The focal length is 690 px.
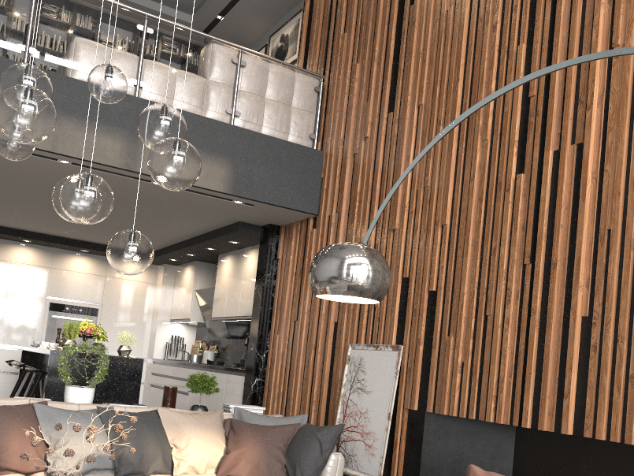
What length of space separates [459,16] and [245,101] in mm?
2091

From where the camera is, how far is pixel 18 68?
319 centimetres

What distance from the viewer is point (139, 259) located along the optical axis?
359cm

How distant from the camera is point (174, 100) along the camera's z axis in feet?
19.9

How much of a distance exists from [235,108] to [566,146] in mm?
3225

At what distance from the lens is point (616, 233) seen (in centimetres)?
351

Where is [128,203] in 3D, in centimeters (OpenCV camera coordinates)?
(-184, -32, 694)

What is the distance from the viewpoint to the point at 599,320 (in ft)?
11.5

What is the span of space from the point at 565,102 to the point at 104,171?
3.66 meters

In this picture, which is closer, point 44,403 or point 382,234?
point 44,403

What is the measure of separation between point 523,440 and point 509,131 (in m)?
2.00

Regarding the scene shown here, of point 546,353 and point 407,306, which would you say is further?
point 407,306

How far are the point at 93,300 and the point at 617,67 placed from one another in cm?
808

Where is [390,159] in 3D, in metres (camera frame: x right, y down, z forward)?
(0.58, -0.61, 5.57)

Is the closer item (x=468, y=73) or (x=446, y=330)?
(x=446, y=330)

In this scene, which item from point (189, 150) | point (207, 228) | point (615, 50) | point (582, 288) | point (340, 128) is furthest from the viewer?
point (207, 228)

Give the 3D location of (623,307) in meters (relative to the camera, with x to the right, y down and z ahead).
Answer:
(1.54, 0.34, 3.37)

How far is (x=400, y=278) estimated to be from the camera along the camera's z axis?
5.14 meters

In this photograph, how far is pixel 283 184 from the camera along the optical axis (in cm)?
635

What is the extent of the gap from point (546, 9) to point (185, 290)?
22.0 feet

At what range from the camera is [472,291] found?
14.4 feet

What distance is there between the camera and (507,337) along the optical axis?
402 cm

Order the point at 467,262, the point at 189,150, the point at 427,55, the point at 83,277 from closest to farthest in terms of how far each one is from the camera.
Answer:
the point at 189,150, the point at 467,262, the point at 427,55, the point at 83,277
